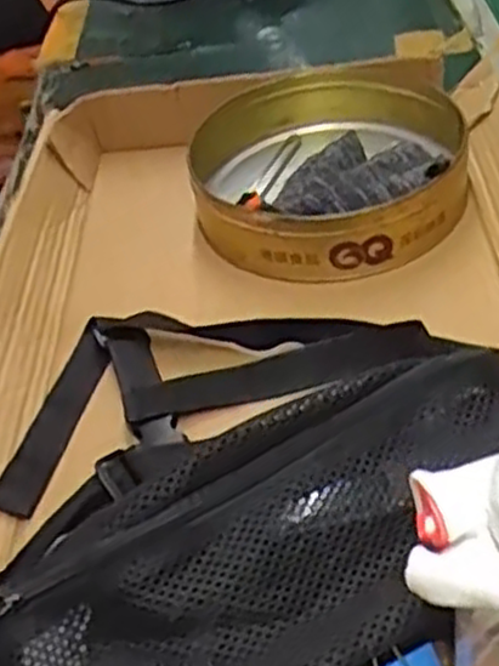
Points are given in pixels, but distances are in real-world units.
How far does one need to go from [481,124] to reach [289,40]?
30.8 centimetres

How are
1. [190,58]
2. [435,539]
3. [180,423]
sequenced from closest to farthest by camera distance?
[435,539], [180,423], [190,58]

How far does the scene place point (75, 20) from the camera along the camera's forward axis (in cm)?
90.6

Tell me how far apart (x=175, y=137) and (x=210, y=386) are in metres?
0.277

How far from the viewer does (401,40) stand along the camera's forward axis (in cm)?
80.6

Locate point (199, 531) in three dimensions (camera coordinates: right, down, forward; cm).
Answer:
(-2.0, 8.2, 36.3)

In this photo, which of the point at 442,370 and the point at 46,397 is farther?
the point at 46,397

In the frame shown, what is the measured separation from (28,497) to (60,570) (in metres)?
0.104

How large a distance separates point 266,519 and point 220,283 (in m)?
0.247

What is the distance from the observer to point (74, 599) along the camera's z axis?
35.6 cm

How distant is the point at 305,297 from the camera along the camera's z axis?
0.559m

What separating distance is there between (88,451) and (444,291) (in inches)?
9.31

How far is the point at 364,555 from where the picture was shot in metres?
0.363

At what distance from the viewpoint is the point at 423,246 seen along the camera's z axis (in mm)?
561

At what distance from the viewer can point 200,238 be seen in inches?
24.13

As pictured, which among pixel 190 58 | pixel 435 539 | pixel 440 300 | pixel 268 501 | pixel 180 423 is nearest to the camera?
pixel 435 539

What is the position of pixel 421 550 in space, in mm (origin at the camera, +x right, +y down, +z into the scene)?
(52, 66, 267)

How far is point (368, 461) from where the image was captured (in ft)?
1.246

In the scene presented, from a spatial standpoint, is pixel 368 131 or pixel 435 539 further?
pixel 368 131

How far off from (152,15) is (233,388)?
0.542 m

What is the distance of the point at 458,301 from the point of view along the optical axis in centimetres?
53.5

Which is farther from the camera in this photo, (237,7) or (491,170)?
(237,7)

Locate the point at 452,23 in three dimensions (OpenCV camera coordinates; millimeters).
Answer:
(187, -286, 805)
